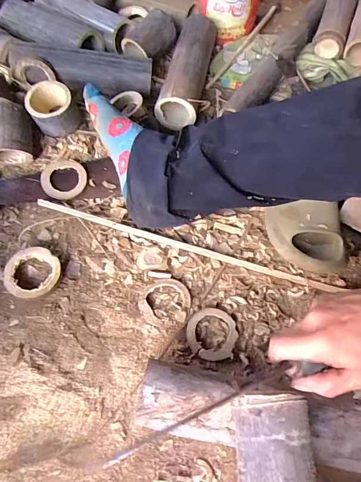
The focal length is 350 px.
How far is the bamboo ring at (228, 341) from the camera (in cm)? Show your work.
Edge pixels: (212, 307), (212, 361)
Real span ≈ 7.2 cm
Span in the image = 361 - 307 = 54 px
Depth = focal length × real span / span in the image = 350 × 7.2 / 54 = 46.7 cm
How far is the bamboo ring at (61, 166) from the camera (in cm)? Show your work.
Edge pixels: (39, 180), (87, 180)
Real span ≈ 7.6 cm
Span in the image = 87 - 39 = 48 px
Depth = focal length × real span / span in the image = 350 × 7.6 / 48 = 55.4 cm
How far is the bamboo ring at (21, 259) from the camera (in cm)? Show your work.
Edge pixels: (2, 273), (61, 273)
Real span ≈ 8.0 cm
Span in the image = 61 - 2 = 59 px
Depth = focal length × real span / span in the image = 350 × 8.0 / 59 = 47.5 cm
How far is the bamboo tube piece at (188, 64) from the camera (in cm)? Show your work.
Edge pixels: (207, 17), (168, 129)
Real span ≈ 22.8 cm
Span in the image = √((207 - 168)² + (129 - 17)²) = 119 px
Depth = focal length × real span / span in the image = 350 × 22.8 / 119 = 67.1 cm
